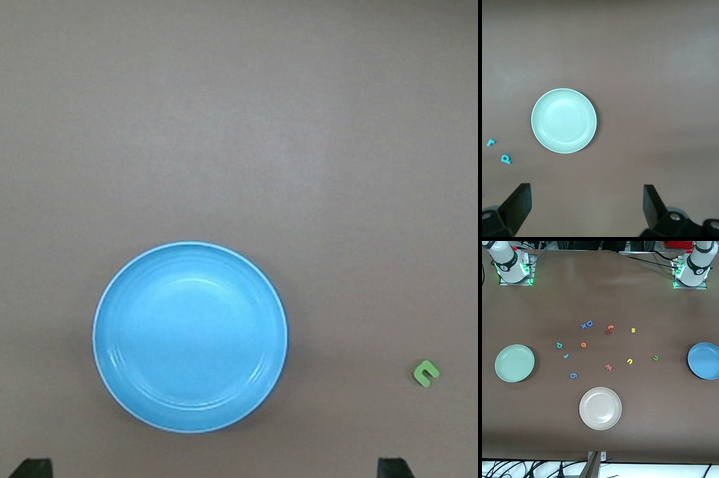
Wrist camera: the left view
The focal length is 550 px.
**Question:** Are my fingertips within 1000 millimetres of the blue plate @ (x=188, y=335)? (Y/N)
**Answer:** Y

